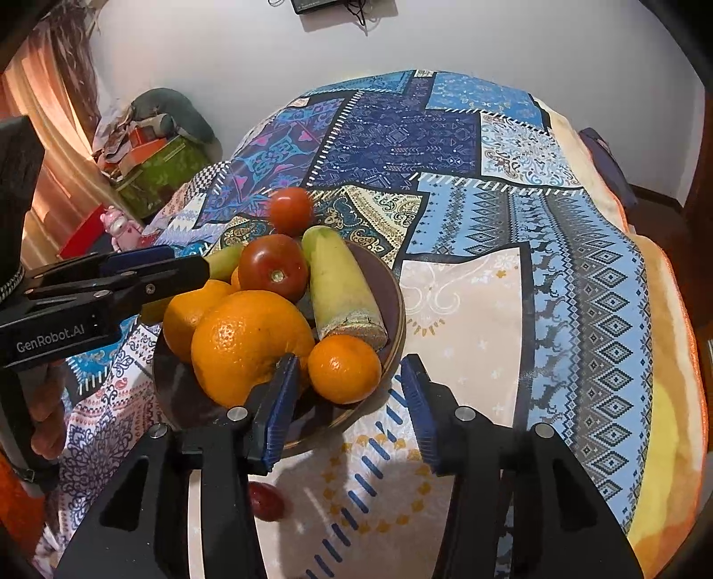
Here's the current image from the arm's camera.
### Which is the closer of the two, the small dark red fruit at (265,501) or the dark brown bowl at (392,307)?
the small dark red fruit

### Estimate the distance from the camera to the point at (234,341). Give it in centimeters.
11.7 centimeters

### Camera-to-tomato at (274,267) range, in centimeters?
16.1 centimeters

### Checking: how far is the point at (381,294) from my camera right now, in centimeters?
18.2 centimeters

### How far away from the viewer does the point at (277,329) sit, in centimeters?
12.5 centimeters

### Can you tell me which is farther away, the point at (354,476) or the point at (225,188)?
the point at (225,188)

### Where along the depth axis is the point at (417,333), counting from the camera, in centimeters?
16.2 centimeters

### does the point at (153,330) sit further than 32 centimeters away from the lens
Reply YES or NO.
NO

